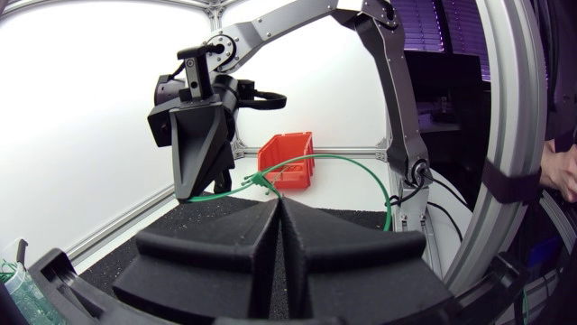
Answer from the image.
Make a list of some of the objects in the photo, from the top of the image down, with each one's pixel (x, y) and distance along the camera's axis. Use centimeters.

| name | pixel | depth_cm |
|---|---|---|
| window blind | [419, 20] | 170.2 |
| orange plastic bin | [282, 147] | 76.4 |

